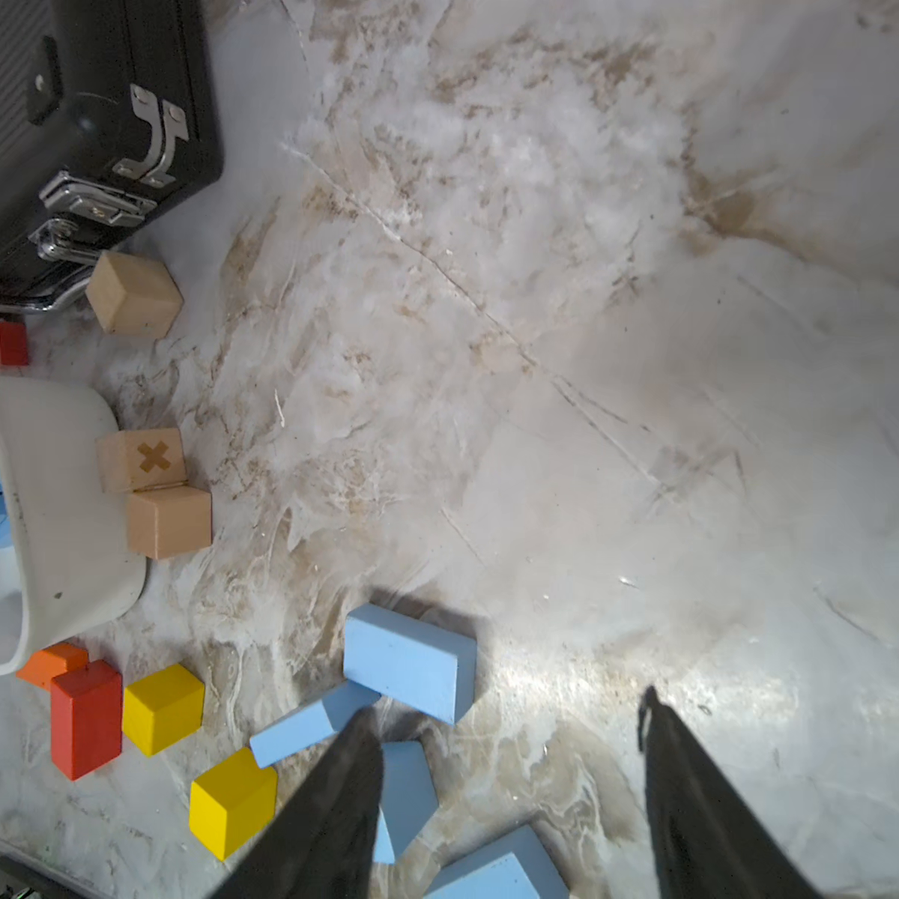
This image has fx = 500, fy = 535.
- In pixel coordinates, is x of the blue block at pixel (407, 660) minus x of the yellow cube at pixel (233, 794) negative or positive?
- Positive.
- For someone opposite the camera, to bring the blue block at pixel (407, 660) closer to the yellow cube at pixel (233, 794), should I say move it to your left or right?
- Right.
